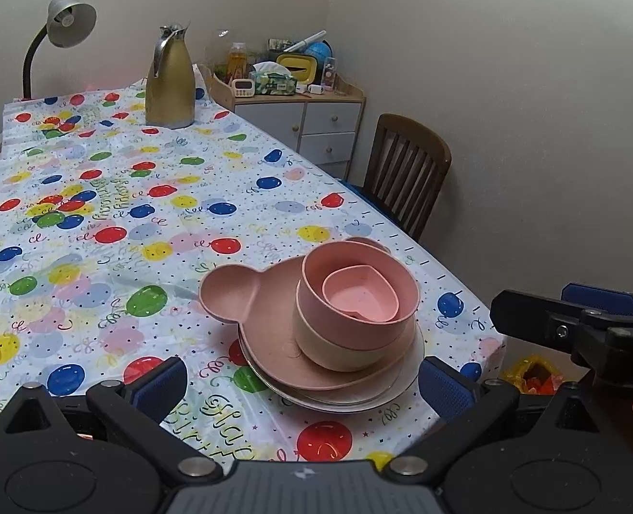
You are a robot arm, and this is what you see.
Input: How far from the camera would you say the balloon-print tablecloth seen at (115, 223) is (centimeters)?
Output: The balloon-print tablecloth seen at (115, 223) is at a depth of 50.8 centimeters.
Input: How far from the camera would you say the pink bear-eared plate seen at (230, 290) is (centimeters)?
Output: The pink bear-eared plate seen at (230, 290) is at a depth of 36.8 centimeters.
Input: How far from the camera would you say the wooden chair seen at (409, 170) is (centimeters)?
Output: The wooden chair seen at (409, 170) is at a depth of 130.5 centimeters.
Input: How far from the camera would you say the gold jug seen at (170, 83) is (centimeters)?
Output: The gold jug seen at (170, 83) is at a depth of 79.2 centimeters.
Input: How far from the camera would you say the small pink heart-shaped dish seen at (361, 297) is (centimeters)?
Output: The small pink heart-shaped dish seen at (361, 297) is at a depth of 36.2 centimeters.
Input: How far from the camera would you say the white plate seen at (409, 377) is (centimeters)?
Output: The white plate seen at (409, 377) is at a depth of 34.5 centimeters.
